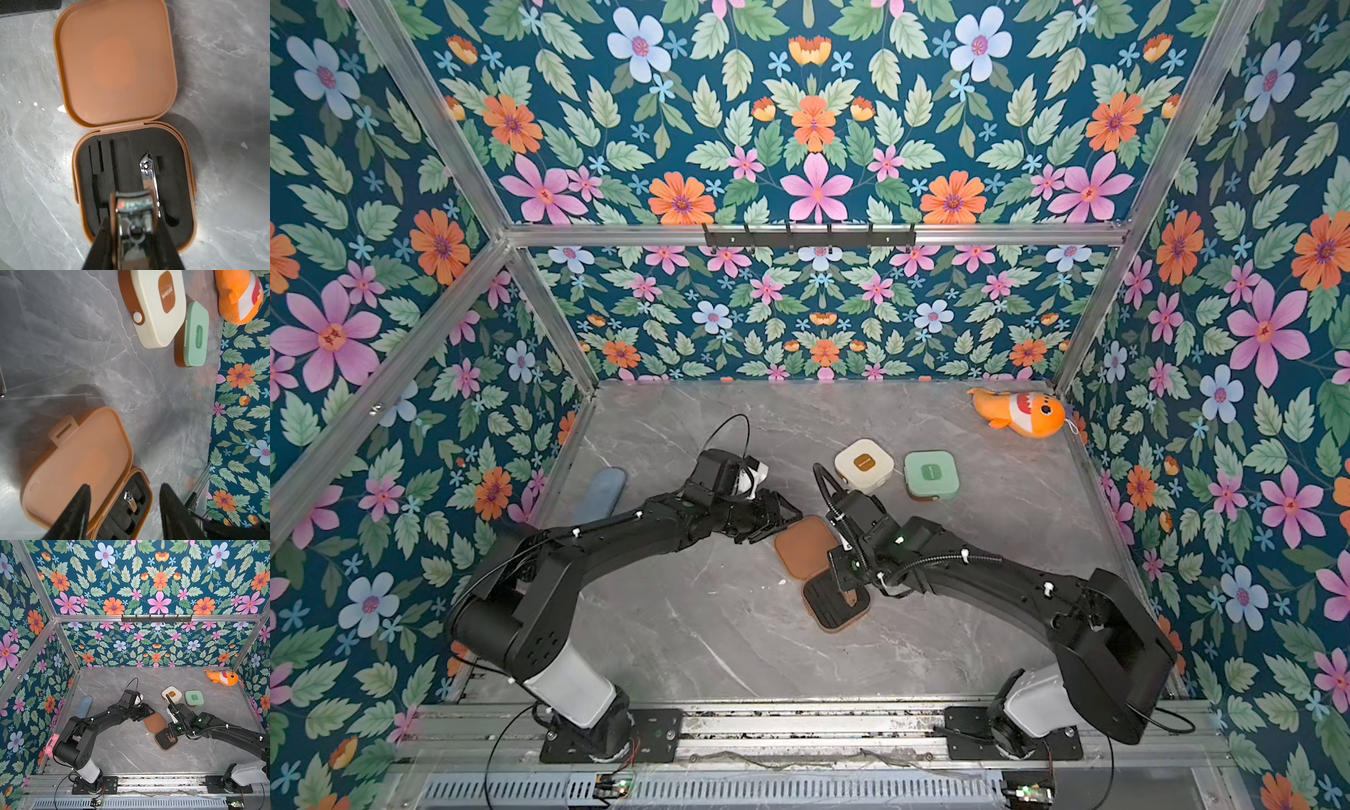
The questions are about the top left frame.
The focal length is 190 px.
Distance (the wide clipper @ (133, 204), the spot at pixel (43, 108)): 16.8 cm
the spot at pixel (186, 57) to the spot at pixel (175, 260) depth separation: 10.5 cm
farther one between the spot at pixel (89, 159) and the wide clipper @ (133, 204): The spot at pixel (89, 159)
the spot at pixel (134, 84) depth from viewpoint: 16.7 cm
